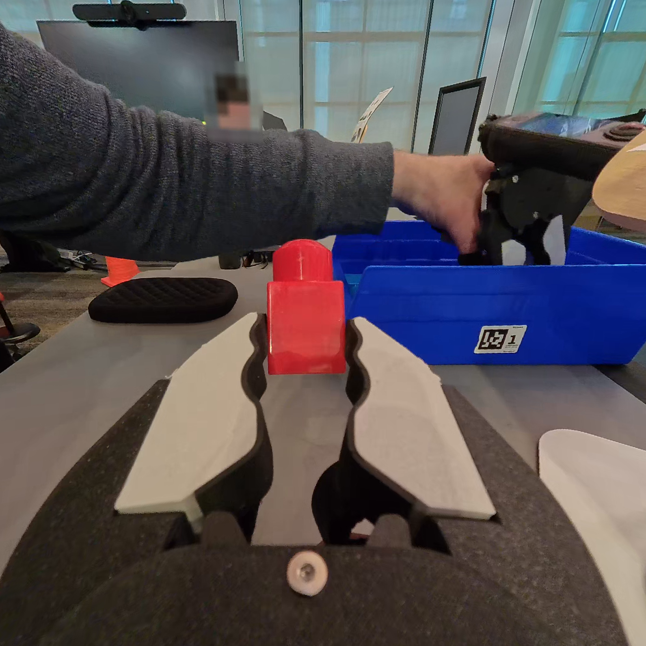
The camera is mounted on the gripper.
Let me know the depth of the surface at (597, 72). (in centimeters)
Roughly 427.3 centimeters from the viewpoint.

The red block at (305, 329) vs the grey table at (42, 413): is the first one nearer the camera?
Yep.

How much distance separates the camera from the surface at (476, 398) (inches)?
The depth is 11.1 inches.

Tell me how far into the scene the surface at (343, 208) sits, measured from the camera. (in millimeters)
It's roughly 338 millimeters from the lens.

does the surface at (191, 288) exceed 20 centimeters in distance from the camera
Yep.

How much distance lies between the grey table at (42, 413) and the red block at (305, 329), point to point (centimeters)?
Roughly 26.0 centimeters.

